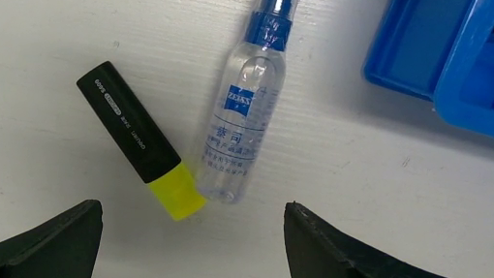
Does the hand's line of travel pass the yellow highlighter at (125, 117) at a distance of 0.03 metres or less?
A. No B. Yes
A
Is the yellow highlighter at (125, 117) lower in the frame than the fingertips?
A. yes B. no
B
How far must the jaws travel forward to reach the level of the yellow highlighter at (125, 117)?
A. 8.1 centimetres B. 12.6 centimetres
A
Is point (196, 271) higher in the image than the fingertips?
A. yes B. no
B
